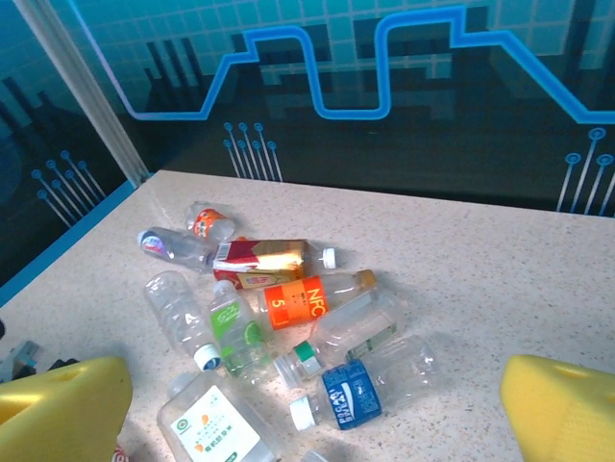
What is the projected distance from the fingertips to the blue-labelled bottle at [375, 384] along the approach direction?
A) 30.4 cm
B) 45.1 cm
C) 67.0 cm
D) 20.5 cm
D)
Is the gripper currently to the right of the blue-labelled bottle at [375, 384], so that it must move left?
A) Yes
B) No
B)
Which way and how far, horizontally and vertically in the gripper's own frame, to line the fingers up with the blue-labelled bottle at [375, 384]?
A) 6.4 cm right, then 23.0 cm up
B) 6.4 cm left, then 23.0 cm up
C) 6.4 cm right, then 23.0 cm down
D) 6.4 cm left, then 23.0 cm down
C)
